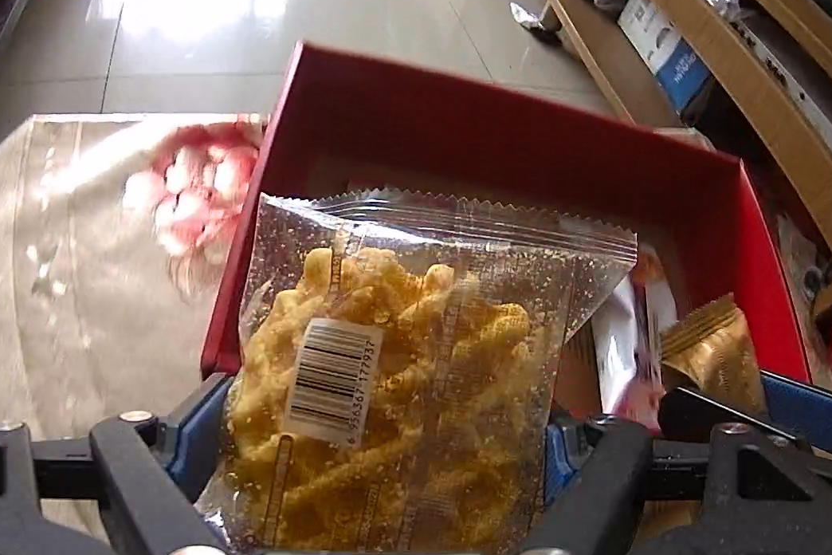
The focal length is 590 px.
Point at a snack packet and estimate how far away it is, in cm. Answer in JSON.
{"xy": [406, 327], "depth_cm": 12.1}
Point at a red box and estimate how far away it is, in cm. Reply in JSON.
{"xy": [354, 121], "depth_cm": 32.3}
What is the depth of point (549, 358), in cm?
12.5
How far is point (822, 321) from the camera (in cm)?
51.1
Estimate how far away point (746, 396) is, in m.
0.160
